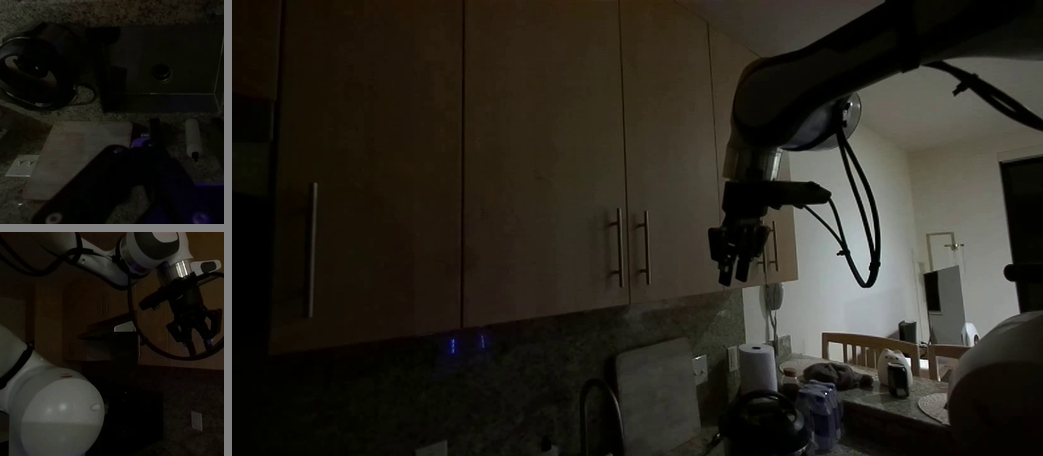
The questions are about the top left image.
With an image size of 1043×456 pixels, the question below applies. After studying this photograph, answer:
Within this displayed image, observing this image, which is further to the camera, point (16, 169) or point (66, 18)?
point (16, 169)

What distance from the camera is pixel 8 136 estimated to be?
1240 millimetres

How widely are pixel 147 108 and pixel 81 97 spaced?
11.95 inches

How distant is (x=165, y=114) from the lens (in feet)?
3.30

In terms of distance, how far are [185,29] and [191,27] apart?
0.03 metres

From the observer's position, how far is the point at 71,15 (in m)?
0.80

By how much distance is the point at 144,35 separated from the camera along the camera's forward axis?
36.63 inches

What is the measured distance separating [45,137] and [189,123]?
69.4 centimetres

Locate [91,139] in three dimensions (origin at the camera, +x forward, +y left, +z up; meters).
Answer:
(1.043, 0.086, -0.122)

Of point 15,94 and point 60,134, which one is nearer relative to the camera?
point 15,94

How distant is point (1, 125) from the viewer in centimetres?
125.6

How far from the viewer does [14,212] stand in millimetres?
904

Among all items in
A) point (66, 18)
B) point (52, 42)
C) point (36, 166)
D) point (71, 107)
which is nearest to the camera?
point (52, 42)

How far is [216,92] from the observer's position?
3.291 ft

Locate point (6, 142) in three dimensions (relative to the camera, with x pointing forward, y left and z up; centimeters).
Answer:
(120.9, 50.6, -14.7)

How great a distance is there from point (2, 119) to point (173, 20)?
3.112 ft

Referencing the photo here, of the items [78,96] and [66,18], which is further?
[78,96]

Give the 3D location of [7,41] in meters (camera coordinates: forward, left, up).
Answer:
(0.693, 0.288, 0.199)

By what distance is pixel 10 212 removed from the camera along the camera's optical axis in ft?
2.98

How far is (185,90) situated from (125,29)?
0.40 meters

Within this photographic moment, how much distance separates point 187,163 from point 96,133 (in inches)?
16.87

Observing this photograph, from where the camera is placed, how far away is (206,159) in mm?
908

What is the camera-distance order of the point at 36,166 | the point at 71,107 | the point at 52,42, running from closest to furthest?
the point at 52,42 → the point at 36,166 → the point at 71,107
